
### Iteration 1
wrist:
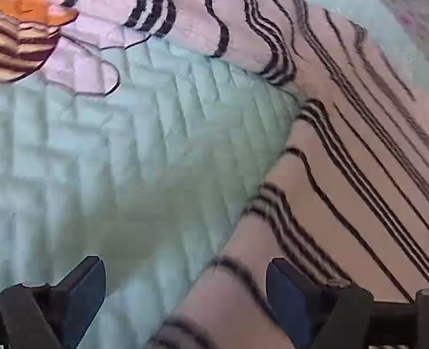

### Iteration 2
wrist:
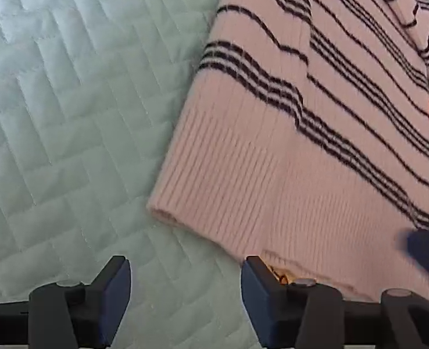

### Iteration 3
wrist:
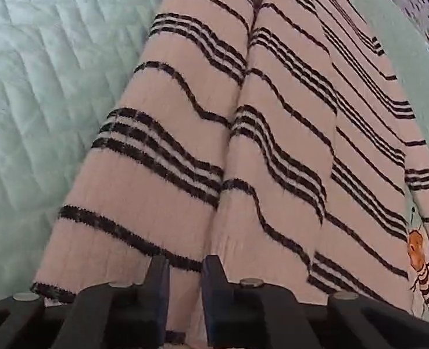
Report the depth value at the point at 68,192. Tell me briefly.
Approximately 7.3 inches.
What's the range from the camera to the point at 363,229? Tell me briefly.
Close to 13.0 inches.
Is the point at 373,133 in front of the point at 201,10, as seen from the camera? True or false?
False
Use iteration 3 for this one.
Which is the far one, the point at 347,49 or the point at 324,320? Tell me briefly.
My answer is the point at 347,49.
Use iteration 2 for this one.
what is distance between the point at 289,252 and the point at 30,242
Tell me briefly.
About 6.2 inches apart.
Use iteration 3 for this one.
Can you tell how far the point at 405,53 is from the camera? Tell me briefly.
It's 27.9 inches away.
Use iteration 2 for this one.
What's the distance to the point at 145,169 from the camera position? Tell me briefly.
I'd say 8.7 inches.
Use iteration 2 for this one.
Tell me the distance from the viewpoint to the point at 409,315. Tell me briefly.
Around 3.3 inches.
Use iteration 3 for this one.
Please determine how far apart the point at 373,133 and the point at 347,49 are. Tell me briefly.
Somewhere around 4.2 inches.
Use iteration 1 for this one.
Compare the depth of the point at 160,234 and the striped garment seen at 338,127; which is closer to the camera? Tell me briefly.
The point at 160,234.
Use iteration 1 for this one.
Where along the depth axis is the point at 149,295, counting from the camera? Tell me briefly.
Close to 6.6 inches.
